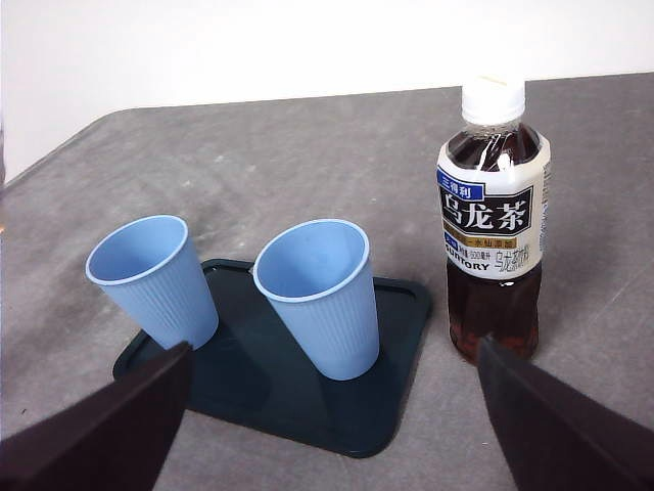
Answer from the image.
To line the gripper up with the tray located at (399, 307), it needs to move 0.055m to the right.
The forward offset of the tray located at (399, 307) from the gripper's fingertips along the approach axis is 0.248m.
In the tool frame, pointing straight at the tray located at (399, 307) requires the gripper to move down.
